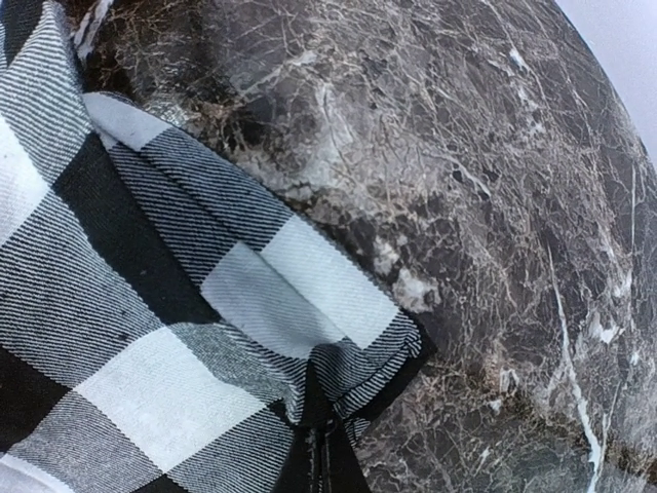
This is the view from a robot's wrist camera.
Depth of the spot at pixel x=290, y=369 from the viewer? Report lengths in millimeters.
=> It's about 92 mm away.
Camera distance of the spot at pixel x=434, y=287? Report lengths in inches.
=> About 4.2 in.
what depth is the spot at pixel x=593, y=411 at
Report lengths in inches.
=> About 4.7 in.
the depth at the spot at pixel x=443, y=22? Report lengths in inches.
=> Roughly 4.5 in.
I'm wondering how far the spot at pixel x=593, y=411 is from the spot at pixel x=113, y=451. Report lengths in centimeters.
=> They're about 19.8 cm apart.
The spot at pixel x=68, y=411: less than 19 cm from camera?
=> yes
